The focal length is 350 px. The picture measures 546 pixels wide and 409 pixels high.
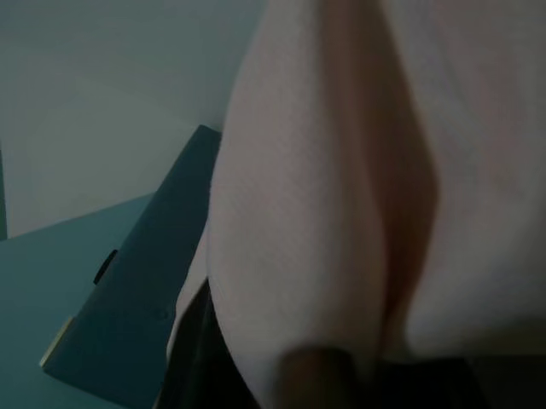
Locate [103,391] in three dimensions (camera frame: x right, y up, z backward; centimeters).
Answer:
(-38.5, -43.2, -77.8)

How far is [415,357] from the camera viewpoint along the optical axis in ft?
0.197

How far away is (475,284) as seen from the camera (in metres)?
0.060

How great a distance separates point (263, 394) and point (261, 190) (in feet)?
0.113

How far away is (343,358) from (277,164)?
35 millimetres

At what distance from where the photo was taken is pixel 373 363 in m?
0.061

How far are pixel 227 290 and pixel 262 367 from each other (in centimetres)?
1.4

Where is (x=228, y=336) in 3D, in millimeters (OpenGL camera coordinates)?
(-8, -23, -59)

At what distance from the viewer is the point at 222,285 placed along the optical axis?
59 millimetres

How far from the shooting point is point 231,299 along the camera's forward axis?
58mm

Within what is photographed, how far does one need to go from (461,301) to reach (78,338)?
3.104ft

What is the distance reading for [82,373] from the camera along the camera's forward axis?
783 mm

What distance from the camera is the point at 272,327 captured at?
2.29 inches

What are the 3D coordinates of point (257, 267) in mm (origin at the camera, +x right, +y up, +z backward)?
(-3, -11, -58)

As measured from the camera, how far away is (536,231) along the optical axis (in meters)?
0.060

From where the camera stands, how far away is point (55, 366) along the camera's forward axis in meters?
0.783
